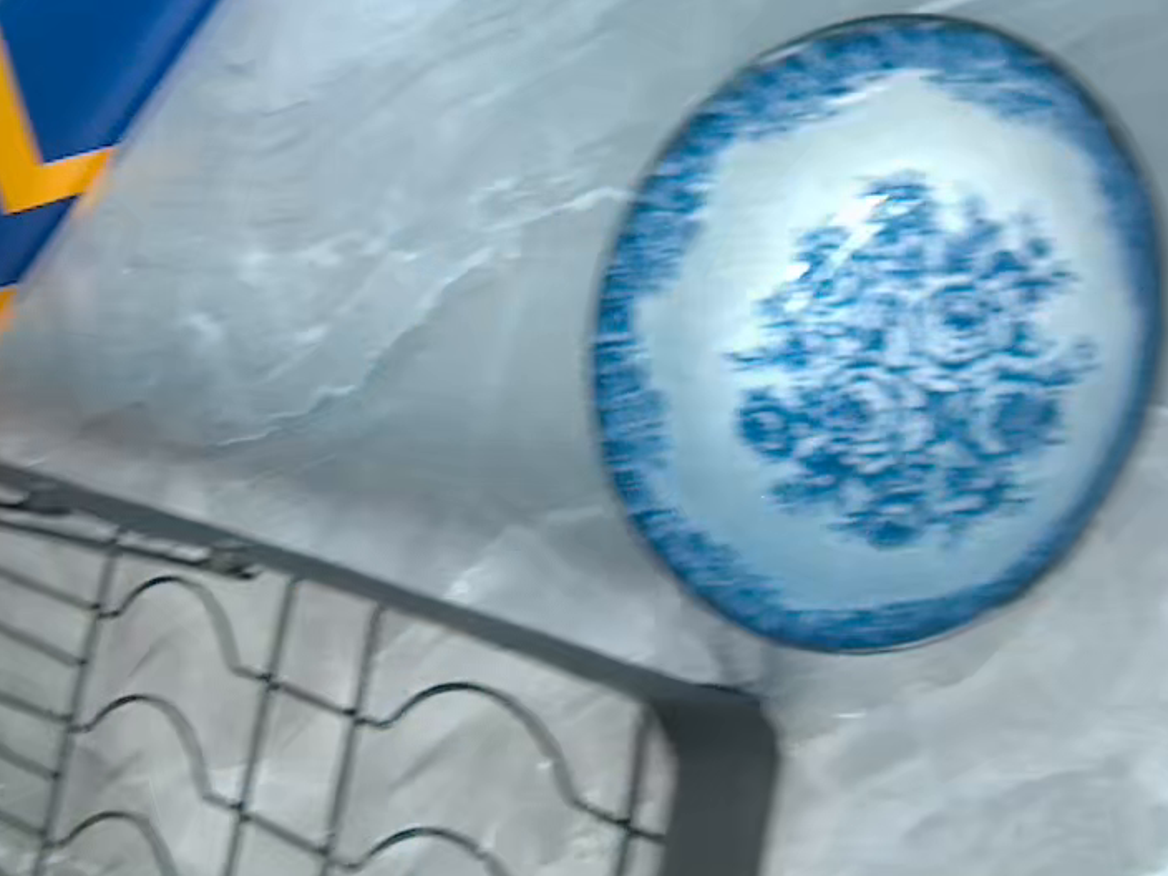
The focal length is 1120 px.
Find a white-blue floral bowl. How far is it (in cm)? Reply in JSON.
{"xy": [885, 282], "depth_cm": 26.9}
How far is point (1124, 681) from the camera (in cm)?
23.3
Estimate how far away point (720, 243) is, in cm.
26.8
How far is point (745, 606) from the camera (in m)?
0.223
